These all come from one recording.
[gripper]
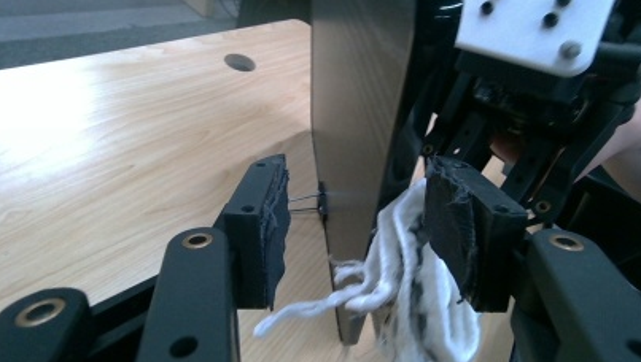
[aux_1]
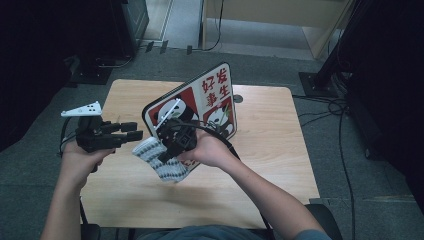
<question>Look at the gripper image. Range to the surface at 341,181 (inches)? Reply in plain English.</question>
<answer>Roughly 9.9 inches from the viewpoint.</answer>
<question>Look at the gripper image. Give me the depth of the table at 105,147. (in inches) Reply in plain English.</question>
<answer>It's roughly 14.0 inches from the lens.</answer>
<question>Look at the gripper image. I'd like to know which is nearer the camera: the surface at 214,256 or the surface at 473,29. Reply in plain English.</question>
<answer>The surface at 214,256 is the nearer one.</answer>
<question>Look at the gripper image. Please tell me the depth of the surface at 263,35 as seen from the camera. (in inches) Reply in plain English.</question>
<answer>I'd say 24.7 inches.</answer>
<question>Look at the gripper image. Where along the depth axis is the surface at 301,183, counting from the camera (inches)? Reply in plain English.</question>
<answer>Roughly 16.3 inches from the viewpoint.</answer>
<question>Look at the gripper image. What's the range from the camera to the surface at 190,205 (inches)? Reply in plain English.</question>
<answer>Roughly 13.5 inches.</answer>
